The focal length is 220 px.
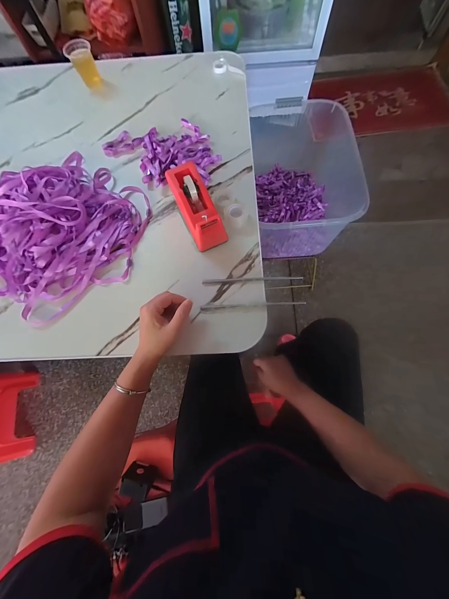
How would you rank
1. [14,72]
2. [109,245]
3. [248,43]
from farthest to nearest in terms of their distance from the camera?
[248,43], [14,72], [109,245]

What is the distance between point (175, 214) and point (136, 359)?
29.4 cm

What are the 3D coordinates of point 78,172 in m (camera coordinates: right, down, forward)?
(-0.329, -0.285, 0.496)

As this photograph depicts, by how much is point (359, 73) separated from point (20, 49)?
225.6 cm

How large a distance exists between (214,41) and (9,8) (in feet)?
3.02

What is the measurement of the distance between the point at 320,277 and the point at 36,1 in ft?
6.47

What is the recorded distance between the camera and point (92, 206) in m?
0.46

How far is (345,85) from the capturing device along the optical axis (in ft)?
5.64

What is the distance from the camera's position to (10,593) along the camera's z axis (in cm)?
18.0

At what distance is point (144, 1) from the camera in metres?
1.09

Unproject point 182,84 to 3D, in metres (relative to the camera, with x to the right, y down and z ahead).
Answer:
(-0.111, -0.564, 0.577)

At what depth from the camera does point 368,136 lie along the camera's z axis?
5.037 feet

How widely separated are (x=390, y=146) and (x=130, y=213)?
1.77 m

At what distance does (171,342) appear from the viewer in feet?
1.09

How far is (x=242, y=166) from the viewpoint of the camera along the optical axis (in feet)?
1.60

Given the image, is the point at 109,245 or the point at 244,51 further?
the point at 244,51

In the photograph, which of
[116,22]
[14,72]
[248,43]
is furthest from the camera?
[248,43]

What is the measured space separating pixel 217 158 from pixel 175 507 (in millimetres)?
708

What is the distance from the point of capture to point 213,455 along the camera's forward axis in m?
0.46

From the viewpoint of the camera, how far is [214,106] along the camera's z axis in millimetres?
554

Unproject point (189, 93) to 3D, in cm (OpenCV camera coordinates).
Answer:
(-9.1, -53.2, 56.8)

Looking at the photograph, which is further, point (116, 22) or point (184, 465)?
point (116, 22)

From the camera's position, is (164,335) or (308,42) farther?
(308,42)
